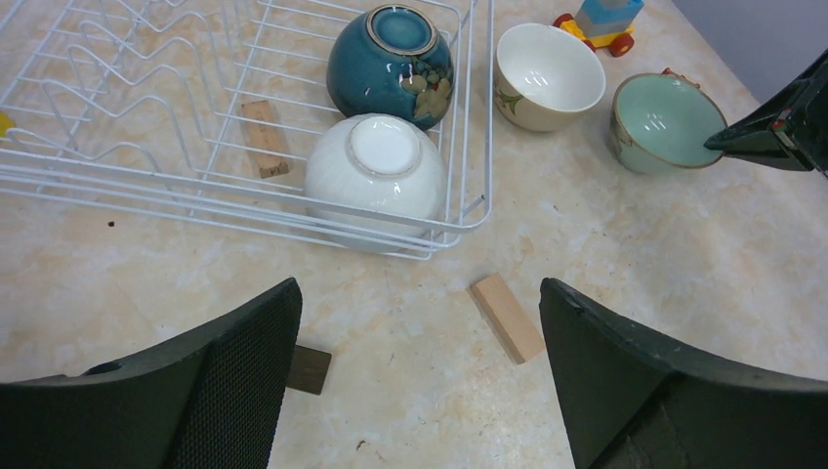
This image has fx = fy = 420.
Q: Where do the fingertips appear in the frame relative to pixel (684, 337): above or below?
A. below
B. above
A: B. above
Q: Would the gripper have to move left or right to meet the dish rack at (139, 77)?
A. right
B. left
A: B. left
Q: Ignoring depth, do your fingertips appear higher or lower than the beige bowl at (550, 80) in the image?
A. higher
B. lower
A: B. lower
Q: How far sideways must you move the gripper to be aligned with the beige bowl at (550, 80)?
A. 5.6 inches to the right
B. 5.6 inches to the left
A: A. 5.6 inches to the right
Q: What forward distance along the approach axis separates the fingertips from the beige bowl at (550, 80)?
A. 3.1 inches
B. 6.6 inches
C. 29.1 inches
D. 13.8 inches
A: D. 13.8 inches
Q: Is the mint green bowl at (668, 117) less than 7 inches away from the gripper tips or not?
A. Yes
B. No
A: B. No
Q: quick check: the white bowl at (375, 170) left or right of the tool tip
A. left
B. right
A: A. left
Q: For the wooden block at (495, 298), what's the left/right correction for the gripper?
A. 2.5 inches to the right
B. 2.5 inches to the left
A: A. 2.5 inches to the right
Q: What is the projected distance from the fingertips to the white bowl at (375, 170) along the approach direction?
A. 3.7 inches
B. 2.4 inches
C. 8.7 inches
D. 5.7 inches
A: D. 5.7 inches
